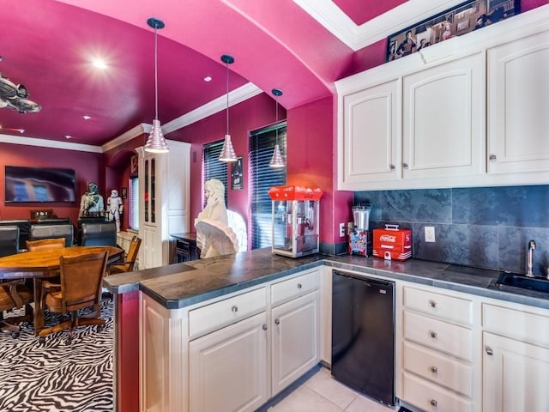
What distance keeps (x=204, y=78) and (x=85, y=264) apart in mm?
2387

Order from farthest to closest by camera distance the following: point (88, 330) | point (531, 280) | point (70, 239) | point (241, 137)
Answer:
point (70, 239), point (241, 137), point (88, 330), point (531, 280)

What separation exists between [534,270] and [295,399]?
5.93ft

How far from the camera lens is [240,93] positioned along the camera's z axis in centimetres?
352

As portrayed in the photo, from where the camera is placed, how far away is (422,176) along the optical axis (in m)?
1.91

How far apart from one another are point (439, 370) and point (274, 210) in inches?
64.3

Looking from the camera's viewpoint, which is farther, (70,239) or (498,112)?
(70,239)

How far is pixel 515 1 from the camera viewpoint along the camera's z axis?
171cm

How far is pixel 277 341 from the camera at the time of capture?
1795 mm

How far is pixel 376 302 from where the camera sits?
1.84m

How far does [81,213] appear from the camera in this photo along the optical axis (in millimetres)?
6953

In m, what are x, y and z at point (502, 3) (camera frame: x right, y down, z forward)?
(1.48, -1.32, 1.75)

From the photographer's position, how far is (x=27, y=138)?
648cm

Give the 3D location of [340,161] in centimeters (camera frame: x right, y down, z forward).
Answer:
(59, -39, 236)

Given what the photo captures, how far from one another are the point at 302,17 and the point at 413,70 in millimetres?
901

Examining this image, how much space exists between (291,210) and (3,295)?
10.3ft

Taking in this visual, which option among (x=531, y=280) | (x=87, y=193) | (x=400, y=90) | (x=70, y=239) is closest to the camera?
(x=531, y=280)

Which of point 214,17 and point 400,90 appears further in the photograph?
point 400,90

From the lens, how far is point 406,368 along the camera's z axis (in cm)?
177

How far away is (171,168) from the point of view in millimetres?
4473

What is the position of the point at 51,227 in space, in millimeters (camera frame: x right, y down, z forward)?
(-3583, 352, 4312)

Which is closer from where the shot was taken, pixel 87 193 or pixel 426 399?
pixel 426 399

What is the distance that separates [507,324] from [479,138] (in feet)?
3.53
